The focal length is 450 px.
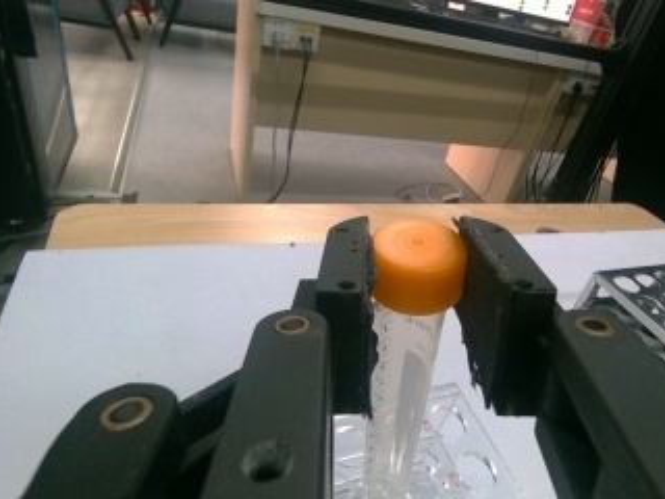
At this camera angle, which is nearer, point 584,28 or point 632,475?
point 632,475

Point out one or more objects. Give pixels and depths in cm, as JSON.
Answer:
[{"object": "orange-capped tube", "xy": [408, 344], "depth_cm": 9.8}]

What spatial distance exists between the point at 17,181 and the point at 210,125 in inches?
47.24

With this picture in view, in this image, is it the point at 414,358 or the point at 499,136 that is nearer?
the point at 414,358

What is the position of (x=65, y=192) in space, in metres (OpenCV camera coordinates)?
(-0.897, -0.193, 1.589)

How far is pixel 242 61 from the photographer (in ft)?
5.65

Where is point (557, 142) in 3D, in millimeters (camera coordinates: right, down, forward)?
(919, -437, 1766)

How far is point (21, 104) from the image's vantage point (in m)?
1.19

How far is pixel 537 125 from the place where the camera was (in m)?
1.71

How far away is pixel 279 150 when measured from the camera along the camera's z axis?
5.833 feet

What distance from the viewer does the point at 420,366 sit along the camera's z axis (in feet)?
0.34

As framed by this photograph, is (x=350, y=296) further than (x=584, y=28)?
No

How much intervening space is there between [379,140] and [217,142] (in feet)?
2.90

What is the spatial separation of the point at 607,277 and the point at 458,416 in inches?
7.71

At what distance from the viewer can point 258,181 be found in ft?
5.92

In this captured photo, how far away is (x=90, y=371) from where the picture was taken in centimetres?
27.6

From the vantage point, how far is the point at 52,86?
58.89 inches

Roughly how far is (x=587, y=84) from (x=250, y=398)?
198.3 centimetres
